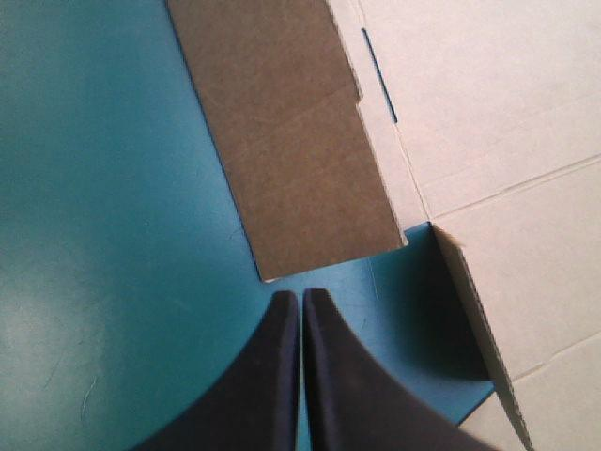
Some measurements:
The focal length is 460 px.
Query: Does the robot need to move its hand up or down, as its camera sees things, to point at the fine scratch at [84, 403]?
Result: down
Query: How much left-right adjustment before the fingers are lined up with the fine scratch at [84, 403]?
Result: 4.3 inches to the left
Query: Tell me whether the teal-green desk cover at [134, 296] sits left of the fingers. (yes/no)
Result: yes
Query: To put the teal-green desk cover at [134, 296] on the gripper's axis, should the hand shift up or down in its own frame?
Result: down
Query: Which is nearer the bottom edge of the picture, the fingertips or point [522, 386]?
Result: point [522, 386]
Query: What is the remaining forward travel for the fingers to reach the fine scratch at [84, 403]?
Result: 3.4 inches
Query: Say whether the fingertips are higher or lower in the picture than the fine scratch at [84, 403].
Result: higher
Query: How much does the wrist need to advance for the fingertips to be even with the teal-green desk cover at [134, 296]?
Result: 4.5 inches
